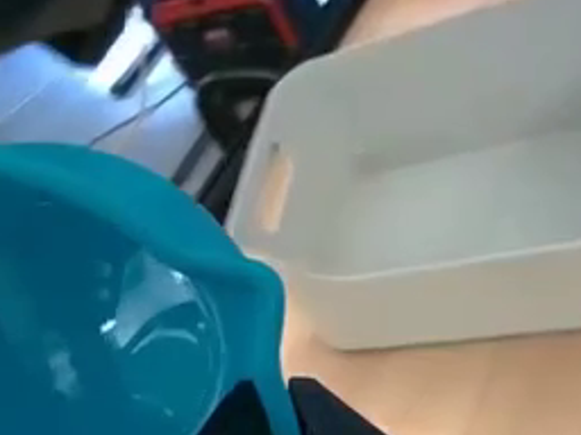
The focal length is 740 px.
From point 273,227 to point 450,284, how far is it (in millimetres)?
110

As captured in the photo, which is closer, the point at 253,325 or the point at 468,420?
the point at 253,325

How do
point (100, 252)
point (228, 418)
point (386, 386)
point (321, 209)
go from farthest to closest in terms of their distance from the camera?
1. point (321, 209)
2. point (386, 386)
3. point (100, 252)
4. point (228, 418)

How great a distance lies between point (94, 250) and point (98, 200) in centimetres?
2.1

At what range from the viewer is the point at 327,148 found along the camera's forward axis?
0.412 meters

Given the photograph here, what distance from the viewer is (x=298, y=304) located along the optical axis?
12.72 inches

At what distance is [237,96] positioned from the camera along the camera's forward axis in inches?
21.03

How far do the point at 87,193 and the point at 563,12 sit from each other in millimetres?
315

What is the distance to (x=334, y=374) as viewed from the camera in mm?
351

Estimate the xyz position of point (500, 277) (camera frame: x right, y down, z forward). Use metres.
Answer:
(0.079, 0.023, 0.288)

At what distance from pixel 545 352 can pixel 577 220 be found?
0.240ft

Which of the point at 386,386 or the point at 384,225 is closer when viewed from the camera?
the point at 386,386

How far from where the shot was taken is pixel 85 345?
4.53 inches

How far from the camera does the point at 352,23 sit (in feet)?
1.909

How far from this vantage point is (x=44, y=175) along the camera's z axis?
9.3 centimetres

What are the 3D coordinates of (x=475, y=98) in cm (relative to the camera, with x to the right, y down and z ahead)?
(9.3, -6.0, 39.5)

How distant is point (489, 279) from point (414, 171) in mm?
149

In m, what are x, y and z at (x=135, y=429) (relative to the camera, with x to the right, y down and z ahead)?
(-0.025, 0.034, 0.114)

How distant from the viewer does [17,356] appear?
11.5 cm

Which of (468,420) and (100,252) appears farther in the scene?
(468,420)

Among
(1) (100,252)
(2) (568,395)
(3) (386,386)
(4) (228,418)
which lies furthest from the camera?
(3) (386,386)

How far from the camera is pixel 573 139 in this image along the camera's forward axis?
1.290 feet
